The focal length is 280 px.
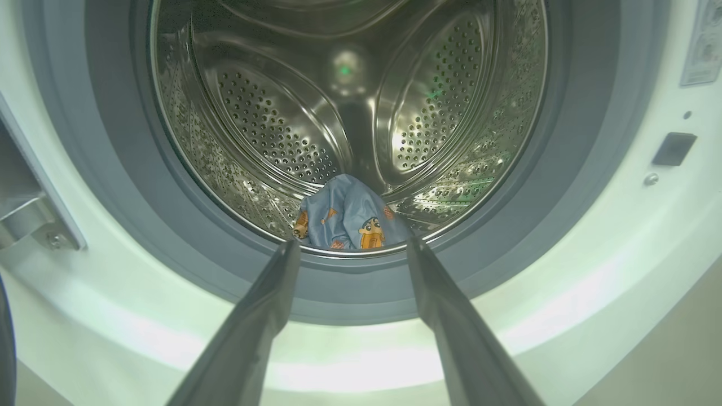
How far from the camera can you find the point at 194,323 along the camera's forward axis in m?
0.23

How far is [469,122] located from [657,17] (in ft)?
1.28

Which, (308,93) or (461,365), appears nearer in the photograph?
(461,365)

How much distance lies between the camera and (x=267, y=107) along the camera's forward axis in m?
0.47

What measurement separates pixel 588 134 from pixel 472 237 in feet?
0.35

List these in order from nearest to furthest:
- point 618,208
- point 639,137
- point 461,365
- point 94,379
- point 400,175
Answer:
point 461,365
point 639,137
point 618,208
point 94,379
point 400,175

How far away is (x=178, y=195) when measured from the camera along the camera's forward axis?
0.21 metres

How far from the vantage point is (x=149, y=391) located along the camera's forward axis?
25.6cm

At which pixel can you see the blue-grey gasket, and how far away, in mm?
[113,168], 154 mm

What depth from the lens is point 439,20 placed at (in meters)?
0.41

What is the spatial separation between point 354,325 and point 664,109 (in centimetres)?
26.2

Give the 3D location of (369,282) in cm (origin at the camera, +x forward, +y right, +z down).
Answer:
(25.1, 0.7, 5.8)

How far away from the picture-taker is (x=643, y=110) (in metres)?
0.15

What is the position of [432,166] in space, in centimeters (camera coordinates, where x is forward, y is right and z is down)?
(54.0, 13.6, -10.2)

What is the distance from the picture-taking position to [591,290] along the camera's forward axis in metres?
0.23

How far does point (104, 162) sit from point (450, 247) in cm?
25.3

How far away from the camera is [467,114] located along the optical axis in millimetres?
500

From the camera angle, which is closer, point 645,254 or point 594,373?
point 645,254

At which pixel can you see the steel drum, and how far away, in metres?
[350,113], 0.475 metres
